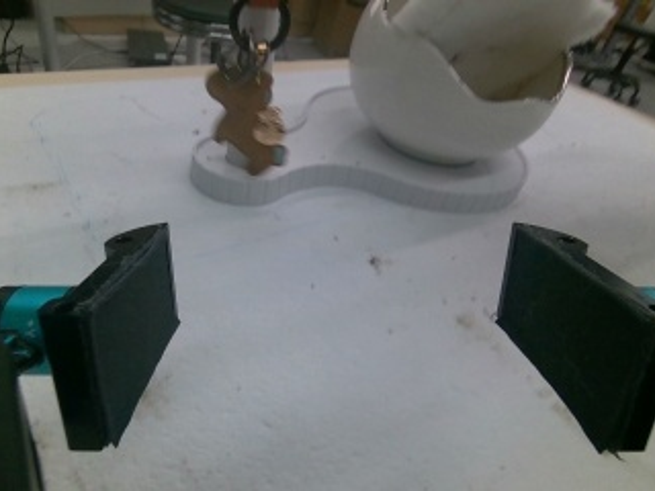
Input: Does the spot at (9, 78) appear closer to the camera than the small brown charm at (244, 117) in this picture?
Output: No
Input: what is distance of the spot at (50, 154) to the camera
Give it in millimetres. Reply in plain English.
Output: The spot at (50, 154) appears at a camera distance of 243 millimetres.
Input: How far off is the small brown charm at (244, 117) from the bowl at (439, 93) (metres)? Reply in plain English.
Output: As the crow flies, the bowl at (439, 93) to the small brown charm at (244, 117) is 0.108 metres.
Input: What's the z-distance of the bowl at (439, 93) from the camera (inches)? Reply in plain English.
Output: In camera coordinates, the bowl at (439, 93) has a depth of 9.8 inches.
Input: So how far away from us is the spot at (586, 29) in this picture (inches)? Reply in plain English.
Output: The spot at (586, 29) sits 10.3 inches from the camera.
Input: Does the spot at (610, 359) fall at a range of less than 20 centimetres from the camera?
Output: Yes
